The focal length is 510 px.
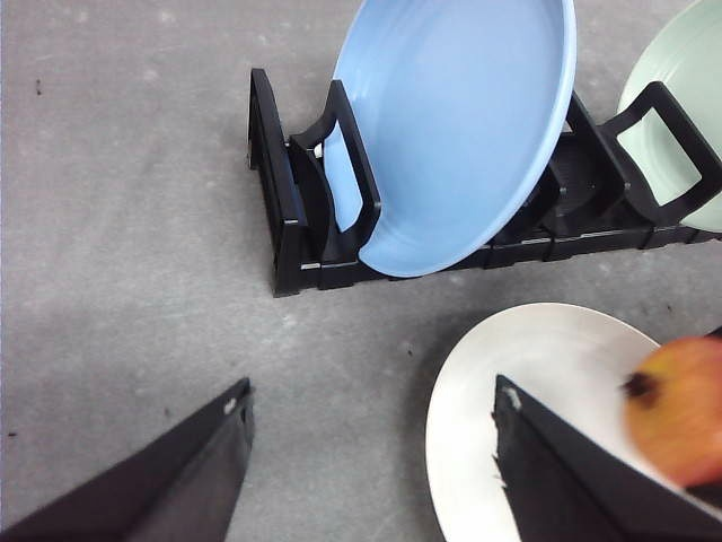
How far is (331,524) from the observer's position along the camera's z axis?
0.271m

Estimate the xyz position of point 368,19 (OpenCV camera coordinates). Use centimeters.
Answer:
(-0.5, -17.1, 35.2)

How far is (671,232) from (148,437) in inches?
15.95

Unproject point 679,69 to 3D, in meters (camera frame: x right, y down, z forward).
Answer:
(0.259, -0.171, 0.439)

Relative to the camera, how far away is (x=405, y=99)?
0.344 meters

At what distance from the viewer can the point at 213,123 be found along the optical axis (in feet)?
1.296

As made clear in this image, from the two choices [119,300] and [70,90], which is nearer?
[119,300]

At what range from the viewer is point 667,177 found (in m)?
0.431

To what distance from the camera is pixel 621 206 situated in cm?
41.8

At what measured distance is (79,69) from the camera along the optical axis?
0.392 meters

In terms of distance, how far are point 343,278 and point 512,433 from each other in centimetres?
23.6

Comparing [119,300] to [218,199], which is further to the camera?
[218,199]

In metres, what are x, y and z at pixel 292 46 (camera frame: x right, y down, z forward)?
(-0.075, -0.201, 0.463)

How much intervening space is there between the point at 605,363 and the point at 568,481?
0.965 ft

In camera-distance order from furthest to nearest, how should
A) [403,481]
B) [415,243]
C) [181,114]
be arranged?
1. [181,114]
2. [415,243]
3. [403,481]

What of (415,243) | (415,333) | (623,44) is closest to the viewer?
(415,243)

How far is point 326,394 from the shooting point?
0.306 metres

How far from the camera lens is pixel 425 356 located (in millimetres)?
334

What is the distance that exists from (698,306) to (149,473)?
438 millimetres

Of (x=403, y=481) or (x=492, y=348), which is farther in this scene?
(x=492, y=348)

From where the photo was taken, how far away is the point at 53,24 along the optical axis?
1.349 feet

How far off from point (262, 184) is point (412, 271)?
0.142m

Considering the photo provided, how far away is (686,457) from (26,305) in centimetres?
35.1
